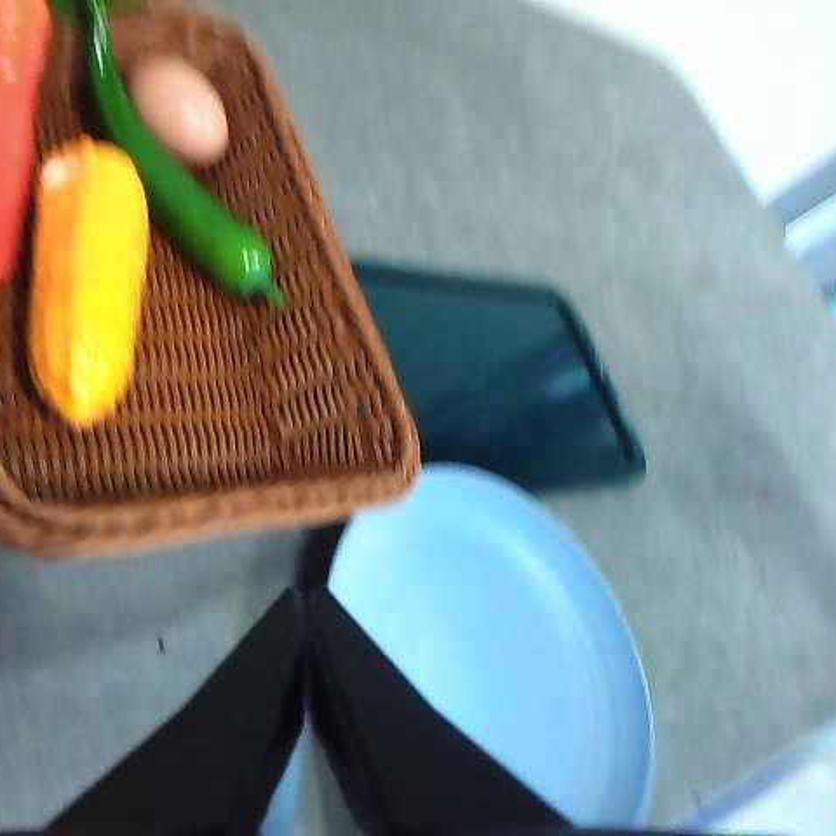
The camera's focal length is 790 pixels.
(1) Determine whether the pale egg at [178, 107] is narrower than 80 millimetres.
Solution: yes
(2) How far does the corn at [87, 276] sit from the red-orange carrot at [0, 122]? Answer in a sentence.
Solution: Going straight from the red-orange carrot at [0, 122] to the corn at [87, 276] covers 86 millimetres.
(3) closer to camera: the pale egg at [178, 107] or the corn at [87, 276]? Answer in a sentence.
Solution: Comparing the pale egg at [178, 107] with the corn at [87, 276], the nearer to the camera is the corn.
